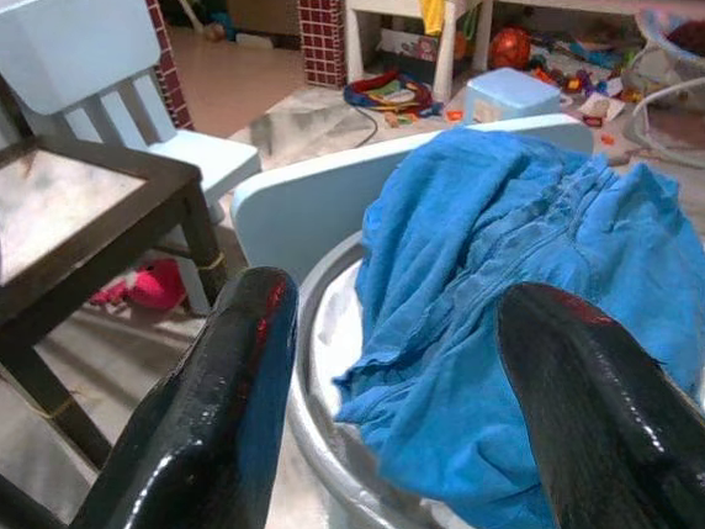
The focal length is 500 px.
The camera's distance to the spot at pixel [567, 396] comes out to seven centimetres.
The camera's distance to the spot at pixel [110, 374] comes out to one hundred nine centimetres.
The camera's distance to the spot at pixel [427, 3] comes out to one hundred seventy-four centimetres.
The camera's distance to the spot at pixel [128, 122] comes out to one hundred seventeen centimetres.
